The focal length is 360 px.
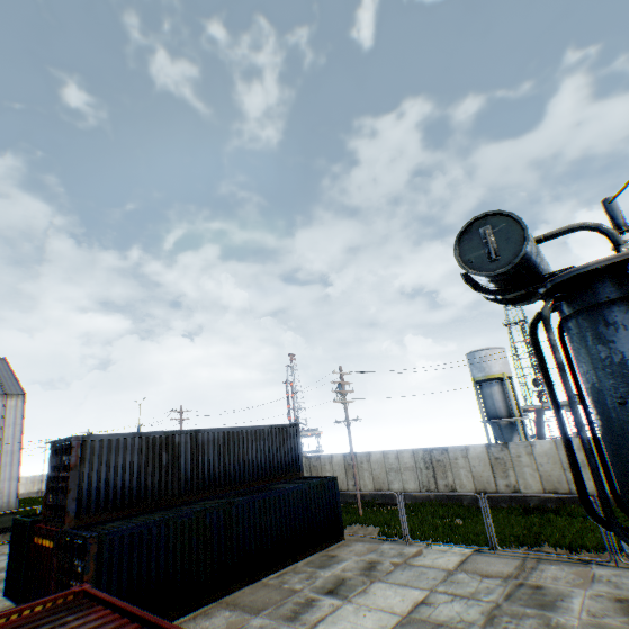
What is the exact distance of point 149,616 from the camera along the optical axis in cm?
468

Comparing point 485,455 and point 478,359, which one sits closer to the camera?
point 485,455

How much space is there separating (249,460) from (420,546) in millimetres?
8817

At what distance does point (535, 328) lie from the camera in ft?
15.3

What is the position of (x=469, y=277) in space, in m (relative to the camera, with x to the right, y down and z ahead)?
(2.10, -0.49, 5.02)

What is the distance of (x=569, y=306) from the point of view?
13.7ft

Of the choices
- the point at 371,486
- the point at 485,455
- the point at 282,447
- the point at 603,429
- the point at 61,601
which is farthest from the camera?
the point at 371,486

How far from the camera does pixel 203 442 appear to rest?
16.5m

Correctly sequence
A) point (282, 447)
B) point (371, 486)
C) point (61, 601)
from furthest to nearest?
point (371, 486), point (282, 447), point (61, 601)

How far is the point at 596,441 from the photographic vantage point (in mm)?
4549

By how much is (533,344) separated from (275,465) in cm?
1746

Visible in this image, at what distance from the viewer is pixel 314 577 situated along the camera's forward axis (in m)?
13.6

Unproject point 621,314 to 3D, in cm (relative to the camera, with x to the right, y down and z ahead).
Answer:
(305, 1, 374)

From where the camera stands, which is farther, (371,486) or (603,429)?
(371,486)

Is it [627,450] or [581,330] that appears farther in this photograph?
[581,330]

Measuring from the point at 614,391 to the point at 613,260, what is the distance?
1301mm

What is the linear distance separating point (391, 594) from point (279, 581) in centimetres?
442

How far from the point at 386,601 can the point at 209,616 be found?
564 cm

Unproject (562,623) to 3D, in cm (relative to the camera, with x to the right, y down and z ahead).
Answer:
(622, 784, 921)

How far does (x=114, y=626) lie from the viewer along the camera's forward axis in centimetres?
471

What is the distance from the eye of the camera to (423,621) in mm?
9833

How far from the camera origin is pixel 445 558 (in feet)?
47.1

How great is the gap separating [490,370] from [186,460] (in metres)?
34.5
